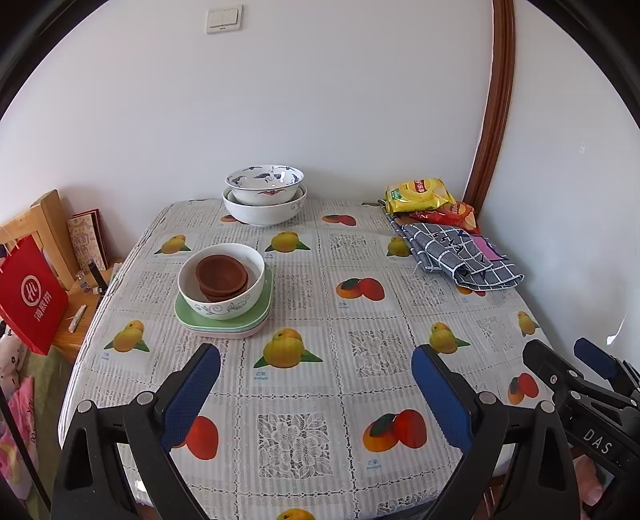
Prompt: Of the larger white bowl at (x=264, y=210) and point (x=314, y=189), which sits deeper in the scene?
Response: Point (x=314, y=189)

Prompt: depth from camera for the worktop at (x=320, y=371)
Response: 30.0 cm

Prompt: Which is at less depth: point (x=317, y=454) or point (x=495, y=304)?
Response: Point (x=317, y=454)

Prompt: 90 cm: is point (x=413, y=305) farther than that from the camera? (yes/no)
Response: No

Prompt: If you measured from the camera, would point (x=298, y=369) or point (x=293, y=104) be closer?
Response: Point (x=298, y=369)

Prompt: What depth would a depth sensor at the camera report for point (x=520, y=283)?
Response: 55.2 cm

